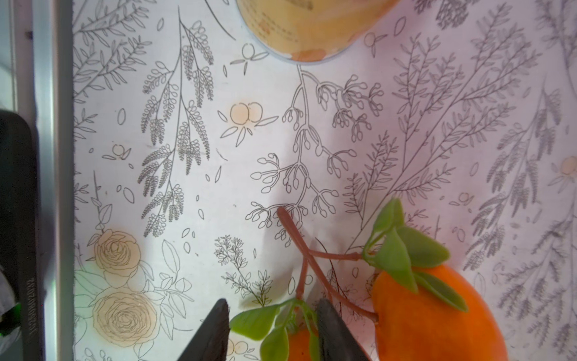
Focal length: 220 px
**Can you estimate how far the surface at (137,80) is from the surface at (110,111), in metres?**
That's roughly 0.021 metres.

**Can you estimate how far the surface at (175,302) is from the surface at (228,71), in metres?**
That's roughly 0.131 metres.

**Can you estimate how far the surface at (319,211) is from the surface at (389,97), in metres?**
That's roughly 0.071 metres.

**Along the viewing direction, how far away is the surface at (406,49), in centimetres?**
12.2 centimetres from the camera.

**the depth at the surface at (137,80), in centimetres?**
Looks like 10.9 centimetres.

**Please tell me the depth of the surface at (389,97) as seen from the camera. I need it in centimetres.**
12.6 centimetres or so.

